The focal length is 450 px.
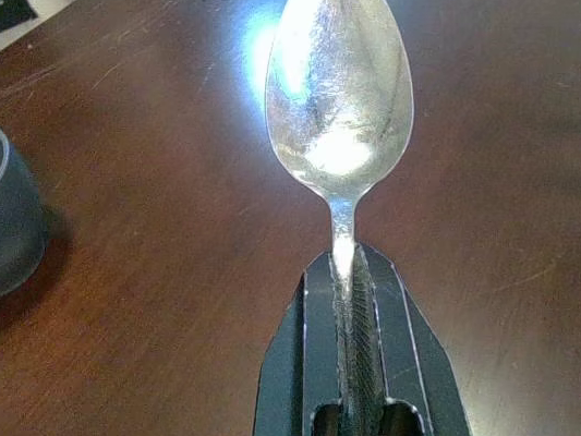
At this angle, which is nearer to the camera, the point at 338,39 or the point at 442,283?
the point at 338,39

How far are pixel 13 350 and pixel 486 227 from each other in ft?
0.74

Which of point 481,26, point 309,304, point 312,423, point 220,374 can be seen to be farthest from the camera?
point 481,26

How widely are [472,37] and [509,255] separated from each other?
0.17 meters

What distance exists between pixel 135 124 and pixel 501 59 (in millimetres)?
244

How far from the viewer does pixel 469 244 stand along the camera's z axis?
0.656 ft

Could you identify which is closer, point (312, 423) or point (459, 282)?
point (312, 423)

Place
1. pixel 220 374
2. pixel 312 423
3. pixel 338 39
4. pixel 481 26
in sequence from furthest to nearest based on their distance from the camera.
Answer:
1. pixel 481 26
2. pixel 220 374
3. pixel 338 39
4. pixel 312 423

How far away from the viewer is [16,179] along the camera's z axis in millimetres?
207

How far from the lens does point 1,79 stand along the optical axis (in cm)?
36.8

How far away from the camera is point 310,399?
66mm

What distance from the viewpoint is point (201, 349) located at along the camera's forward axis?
0.20 m

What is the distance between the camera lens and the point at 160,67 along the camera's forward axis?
0.34 meters

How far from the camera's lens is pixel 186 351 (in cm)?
19.5

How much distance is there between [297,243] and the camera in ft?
0.72

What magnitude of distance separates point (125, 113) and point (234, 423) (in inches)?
8.89

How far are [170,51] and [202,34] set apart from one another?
31 mm

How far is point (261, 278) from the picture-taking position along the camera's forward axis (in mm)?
211

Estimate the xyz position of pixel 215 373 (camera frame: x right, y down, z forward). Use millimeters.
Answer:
(-31, 65, 187)

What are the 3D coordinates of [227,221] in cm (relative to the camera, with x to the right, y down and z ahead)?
(-3.3, 0.2, 23.4)

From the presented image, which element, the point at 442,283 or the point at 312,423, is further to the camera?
the point at 442,283

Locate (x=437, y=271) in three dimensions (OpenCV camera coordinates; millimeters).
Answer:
(65, 24, 195)

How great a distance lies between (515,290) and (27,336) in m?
0.22
